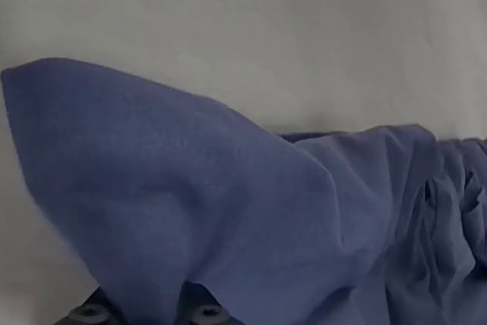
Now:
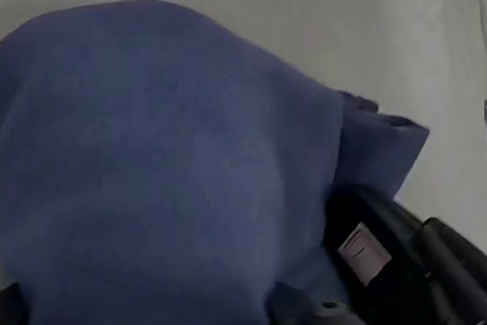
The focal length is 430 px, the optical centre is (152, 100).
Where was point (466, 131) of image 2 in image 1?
out of view
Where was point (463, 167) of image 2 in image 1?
out of view
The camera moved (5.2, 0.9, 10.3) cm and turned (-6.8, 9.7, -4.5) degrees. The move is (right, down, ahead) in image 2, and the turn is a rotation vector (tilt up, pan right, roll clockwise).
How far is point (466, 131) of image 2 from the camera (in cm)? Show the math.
Same point in image 1: out of view, so can't triangulate
Estimated depth ≈ 42.5 cm
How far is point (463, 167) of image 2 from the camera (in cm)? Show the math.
Same point in image 1: out of view, so can't triangulate
Estimated depth ≈ 38.9 cm
